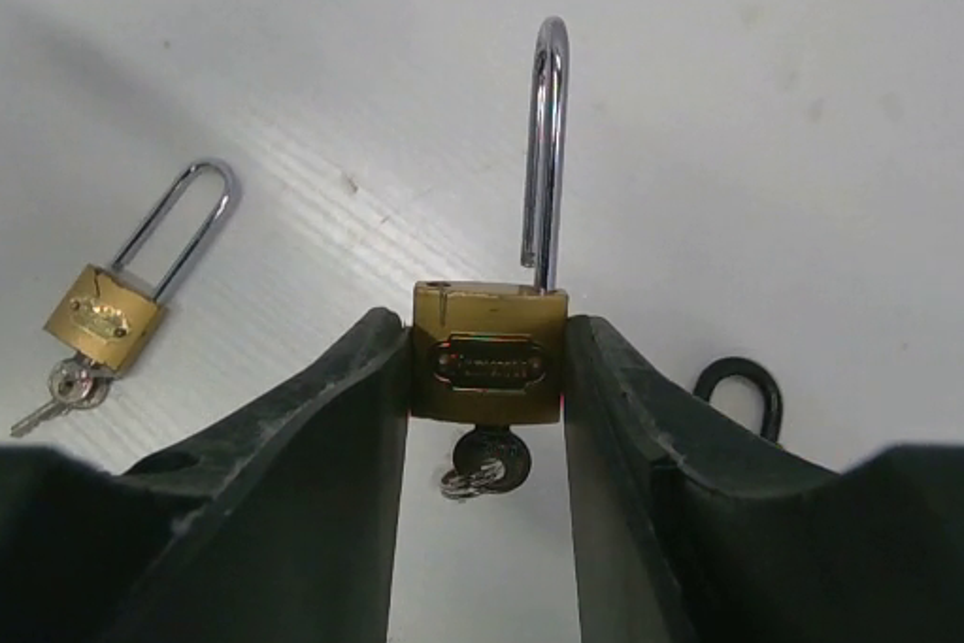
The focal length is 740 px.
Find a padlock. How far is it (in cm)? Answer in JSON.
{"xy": [108, 315], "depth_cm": 24.7}
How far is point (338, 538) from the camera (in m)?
0.08
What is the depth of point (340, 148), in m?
0.28
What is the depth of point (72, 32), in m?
0.28
